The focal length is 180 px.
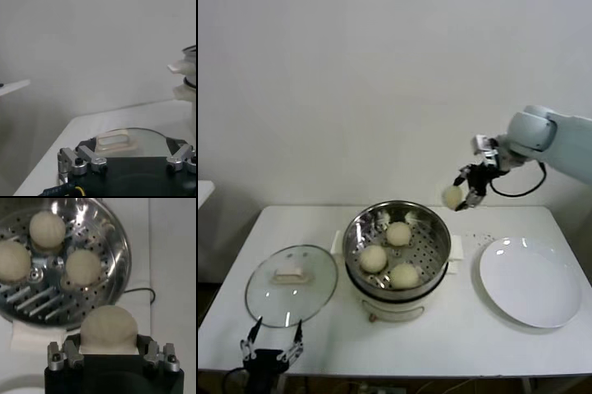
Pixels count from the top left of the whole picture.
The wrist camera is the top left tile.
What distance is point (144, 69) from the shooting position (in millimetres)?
697

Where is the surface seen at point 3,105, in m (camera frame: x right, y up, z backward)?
(-0.432, -0.034, -0.867)

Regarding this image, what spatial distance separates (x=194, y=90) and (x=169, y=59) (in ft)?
1.213

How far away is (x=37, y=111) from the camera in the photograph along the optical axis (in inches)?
33.18

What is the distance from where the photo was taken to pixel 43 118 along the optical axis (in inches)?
33.33

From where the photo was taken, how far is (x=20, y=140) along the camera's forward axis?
907 mm

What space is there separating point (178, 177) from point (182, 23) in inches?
25.30

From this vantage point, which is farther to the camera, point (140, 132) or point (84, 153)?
point (140, 132)

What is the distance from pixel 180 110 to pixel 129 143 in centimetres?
28.8

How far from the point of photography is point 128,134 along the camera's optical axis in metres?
0.400

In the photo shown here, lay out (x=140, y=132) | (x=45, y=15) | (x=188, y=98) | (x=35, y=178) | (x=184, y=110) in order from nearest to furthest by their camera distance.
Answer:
(x=188, y=98)
(x=35, y=178)
(x=140, y=132)
(x=184, y=110)
(x=45, y=15)

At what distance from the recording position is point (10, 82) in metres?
0.827

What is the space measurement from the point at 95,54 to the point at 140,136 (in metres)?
0.386

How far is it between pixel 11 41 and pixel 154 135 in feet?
2.219

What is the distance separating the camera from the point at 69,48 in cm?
73.3

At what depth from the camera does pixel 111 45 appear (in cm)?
69.6

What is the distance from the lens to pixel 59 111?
82.2cm

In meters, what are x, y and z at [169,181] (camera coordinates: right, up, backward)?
(0.056, -0.066, -0.132)

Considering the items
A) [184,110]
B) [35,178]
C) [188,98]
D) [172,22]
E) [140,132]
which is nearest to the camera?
[188,98]

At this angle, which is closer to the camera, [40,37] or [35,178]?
[35,178]

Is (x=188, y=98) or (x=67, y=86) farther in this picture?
(x=67, y=86)

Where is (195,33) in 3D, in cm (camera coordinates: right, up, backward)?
(36.5, 24.2, -62.0)

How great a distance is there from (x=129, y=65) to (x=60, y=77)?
29.6 cm
